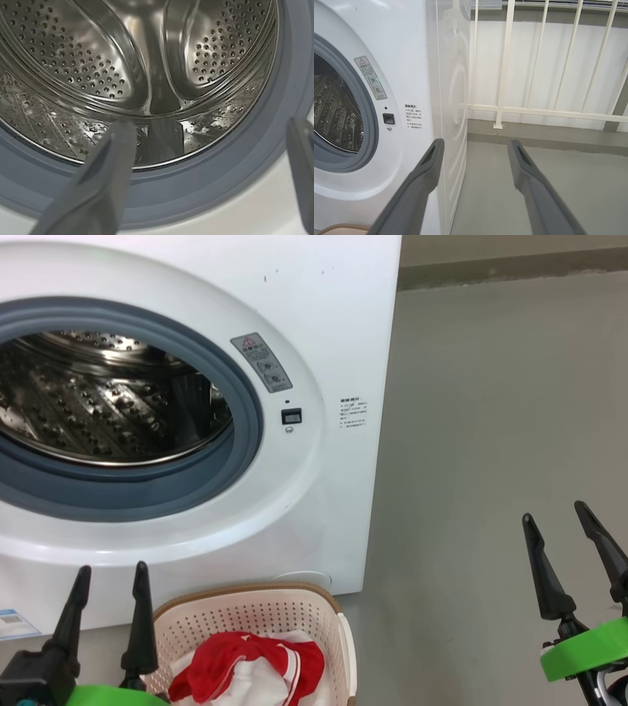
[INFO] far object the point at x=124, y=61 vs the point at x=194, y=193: the point at x=124, y=61
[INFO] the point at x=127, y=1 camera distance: 0.607 meters
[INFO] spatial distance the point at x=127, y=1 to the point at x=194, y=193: 0.364 meters
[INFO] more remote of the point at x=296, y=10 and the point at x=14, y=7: the point at x=14, y=7
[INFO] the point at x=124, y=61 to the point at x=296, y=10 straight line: 0.423 meters
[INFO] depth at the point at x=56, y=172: 0.408 meters
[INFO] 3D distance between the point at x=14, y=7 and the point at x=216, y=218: 0.413 meters
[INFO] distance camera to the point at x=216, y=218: 0.381 meters
